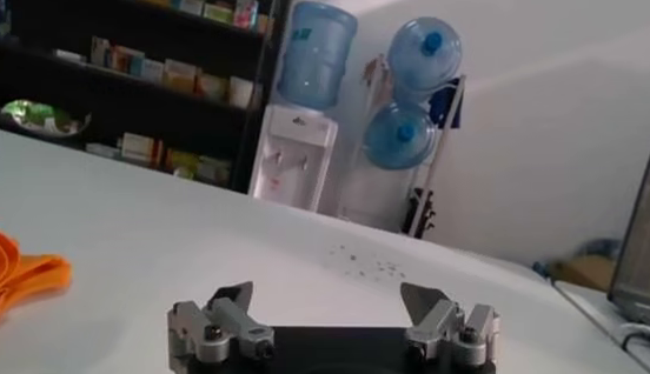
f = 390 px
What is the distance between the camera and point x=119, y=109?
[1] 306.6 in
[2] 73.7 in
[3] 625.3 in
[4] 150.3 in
[2] 73.7 in

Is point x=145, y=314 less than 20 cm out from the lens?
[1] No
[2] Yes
[1] No

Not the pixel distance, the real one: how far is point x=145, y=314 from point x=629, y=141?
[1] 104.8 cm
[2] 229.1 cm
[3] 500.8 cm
[2] 229.1 cm

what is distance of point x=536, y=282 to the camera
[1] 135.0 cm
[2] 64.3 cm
[2] 64.3 cm

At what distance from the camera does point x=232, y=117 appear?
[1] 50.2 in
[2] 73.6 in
[2] 73.6 in

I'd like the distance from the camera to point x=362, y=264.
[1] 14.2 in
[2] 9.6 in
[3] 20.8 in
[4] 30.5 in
[3] 20.8 in

